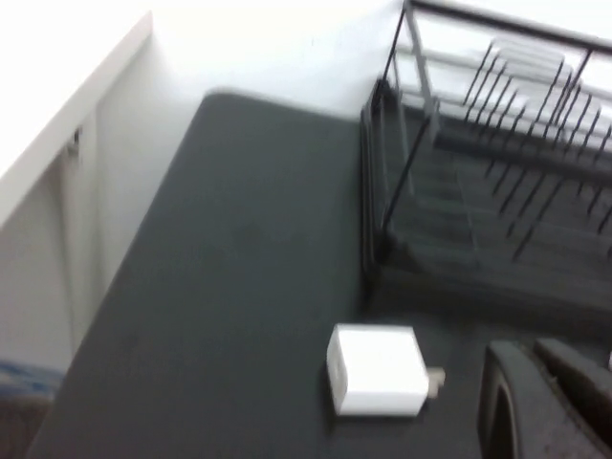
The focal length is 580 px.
Prompt: For the white charger at pixel <375, 371> and the spot at <606, 294>, which is farther from the camera?
Response: The spot at <606, 294>

Prompt: Say the depth of the spot at <513, 301>.
Response: 47.7cm

Prompt: Which is closest to the camera between the spot at <462, 359> and the spot at <308, 164>?
Response: The spot at <462, 359>

Prompt: Check which of the spot at <240, 125> and the spot at <542, 159> is farther from the camera.
Response: The spot at <240, 125>

Prompt: Can you tell how far the spot at <153, 284> is from the camera?
Response: 41.5cm

